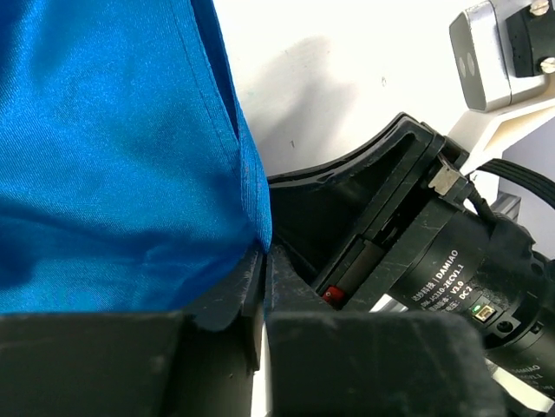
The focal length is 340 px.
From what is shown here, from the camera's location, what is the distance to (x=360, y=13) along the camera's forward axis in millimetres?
216

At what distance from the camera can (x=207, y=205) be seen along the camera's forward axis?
18.8 centimetres

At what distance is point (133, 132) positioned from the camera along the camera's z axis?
0.164 m

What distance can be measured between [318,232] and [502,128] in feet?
0.286

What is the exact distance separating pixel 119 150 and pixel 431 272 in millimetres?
155

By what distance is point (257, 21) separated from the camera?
180 millimetres

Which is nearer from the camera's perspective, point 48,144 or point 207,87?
point 48,144

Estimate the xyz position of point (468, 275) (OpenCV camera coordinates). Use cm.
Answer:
(8.0, 2.7, 14.3)

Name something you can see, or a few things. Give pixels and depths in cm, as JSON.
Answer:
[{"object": "hemmed cloth", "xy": [113, 148], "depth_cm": 16.2}]

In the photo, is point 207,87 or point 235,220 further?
point 235,220

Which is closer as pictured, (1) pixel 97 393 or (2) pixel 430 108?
(1) pixel 97 393

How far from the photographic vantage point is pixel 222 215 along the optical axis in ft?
0.618

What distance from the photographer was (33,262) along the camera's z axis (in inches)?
6.21

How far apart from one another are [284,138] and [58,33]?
12.7 cm

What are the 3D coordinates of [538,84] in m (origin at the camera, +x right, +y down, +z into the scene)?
(0.098, -0.048, 0.127)

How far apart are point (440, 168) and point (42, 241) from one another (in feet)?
0.576

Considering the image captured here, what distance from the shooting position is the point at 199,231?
0.627 ft

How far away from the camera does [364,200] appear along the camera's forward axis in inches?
5.78
